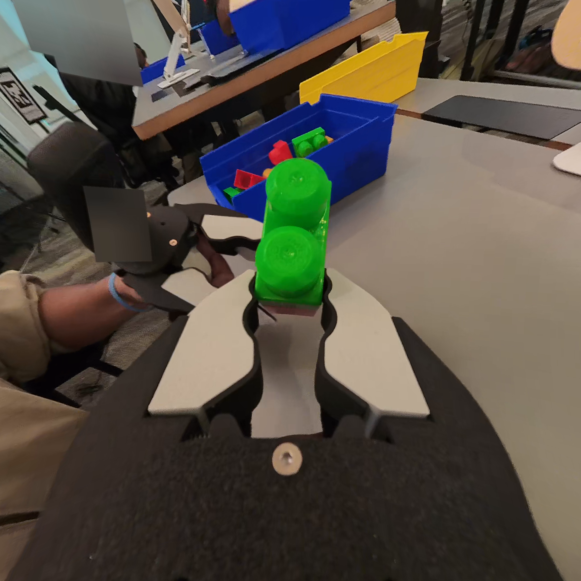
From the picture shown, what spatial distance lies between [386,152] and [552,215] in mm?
236

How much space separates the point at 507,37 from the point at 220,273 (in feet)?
10.643

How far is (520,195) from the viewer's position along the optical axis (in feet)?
1.058

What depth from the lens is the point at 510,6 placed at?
276.1 centimetres

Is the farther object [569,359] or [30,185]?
[30,185]

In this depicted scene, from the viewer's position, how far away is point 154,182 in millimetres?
2971

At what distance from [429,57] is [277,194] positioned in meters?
1.482

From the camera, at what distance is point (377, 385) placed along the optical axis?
0.222 ft

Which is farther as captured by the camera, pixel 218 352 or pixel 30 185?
pixel 30 185

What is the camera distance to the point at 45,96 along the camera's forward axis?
55.08 inches

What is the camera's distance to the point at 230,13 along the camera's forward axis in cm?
66.7

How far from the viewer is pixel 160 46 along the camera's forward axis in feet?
11.340

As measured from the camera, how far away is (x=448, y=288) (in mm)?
273

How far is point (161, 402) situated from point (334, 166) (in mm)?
392

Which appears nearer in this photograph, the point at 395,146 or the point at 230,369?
the point at 230,369

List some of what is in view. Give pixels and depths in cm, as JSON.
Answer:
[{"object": "blue bin", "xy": [361, 157], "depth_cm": 38.6}, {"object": "yellow bin", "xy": [371, 75], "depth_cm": 54.9}, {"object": "green block", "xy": [292, 239], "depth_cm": 9.5}, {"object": "grey table", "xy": [456, 251], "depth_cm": 29.9}]

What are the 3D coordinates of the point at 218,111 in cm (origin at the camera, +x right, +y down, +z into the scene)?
(-19.4, -47.9, 65.4)

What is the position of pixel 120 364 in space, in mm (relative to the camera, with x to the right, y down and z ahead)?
(-927, 406, 1333)
